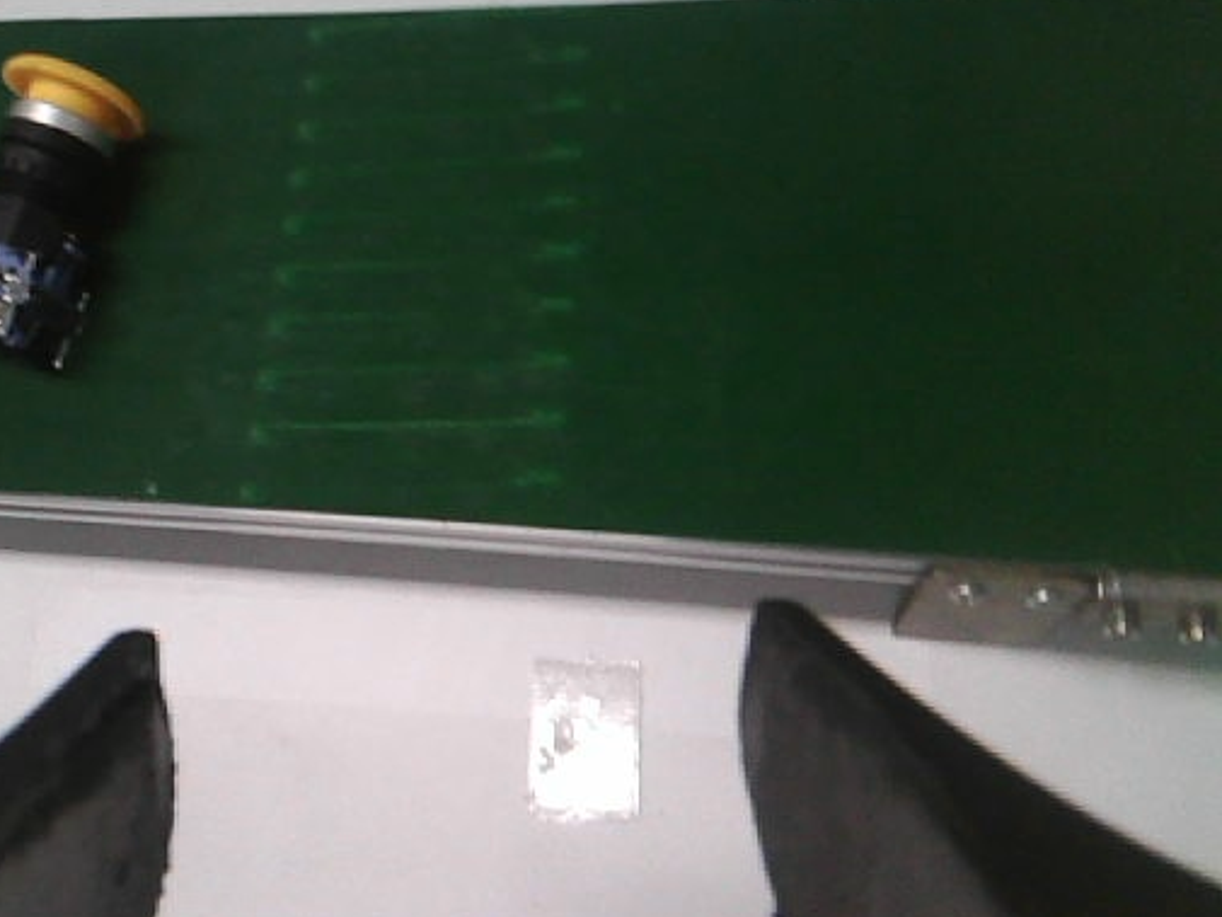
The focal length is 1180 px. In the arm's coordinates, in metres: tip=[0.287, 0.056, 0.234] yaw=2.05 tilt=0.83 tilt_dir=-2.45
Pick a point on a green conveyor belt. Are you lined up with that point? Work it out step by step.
Green conveyor belt: pixel (855, 269)
Going straight down, the gripper lands at: (661, 858)
Offset right in the picture ≈ 0.066 m
Offset up in the picture ≈ 0.122 m
Picture right, in the arm's axes = (cos(yaw), sin(yaw)) = (cos(2.05), sin(2.05)) = (-0.461, 0.887)
Picture up, in the arm's axes = (-sin(yaw), cos(yaw)) = (-0.887, -0.461)
Move = offset right * picture right + offset up * picture up = 0.066 * (-0.461, 0.887) + 0.122 * (-0.887, -0.461) = (-0.139, 0.002) m
New position = tip + move = (0.287, 0.056) + (-0.139, 0.002) = (0.148, 0.058) m
Distance to move = sqrt((-0.139)^2 + 0.002^2) = 0.139 m
Lined up (within 0.02 m)? 0.139 >= 0.02, so no
